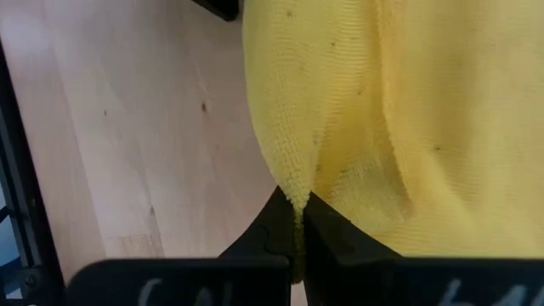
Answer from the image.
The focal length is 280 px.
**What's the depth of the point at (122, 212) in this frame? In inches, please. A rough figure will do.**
7 in.

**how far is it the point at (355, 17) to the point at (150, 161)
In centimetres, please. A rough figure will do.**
14 cm.

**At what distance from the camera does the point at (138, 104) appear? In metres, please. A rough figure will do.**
0.17 m.

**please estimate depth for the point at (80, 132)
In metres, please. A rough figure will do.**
0.18 m.

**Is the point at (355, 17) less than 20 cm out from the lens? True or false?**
True.

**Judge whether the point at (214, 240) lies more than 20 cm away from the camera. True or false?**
False.

